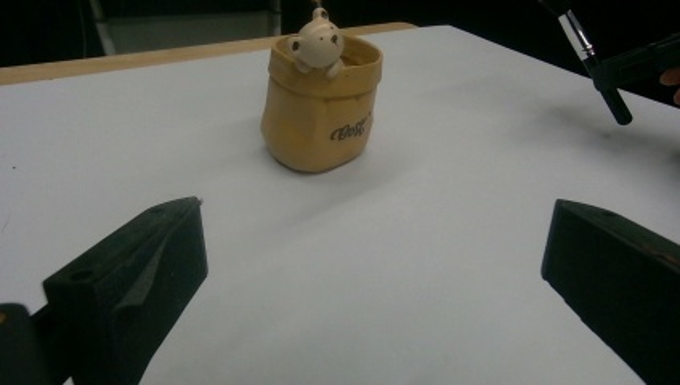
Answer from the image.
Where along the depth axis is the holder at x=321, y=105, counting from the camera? 22.0 centimetres.
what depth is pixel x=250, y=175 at 24.6 centimetres.
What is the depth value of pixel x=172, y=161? 24.9 centimetres.
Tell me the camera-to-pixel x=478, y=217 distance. 23.9 centimetres.
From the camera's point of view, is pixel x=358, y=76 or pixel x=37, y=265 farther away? Pixel x=358, y=76.
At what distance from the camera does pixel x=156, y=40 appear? 149.8 centimetres.
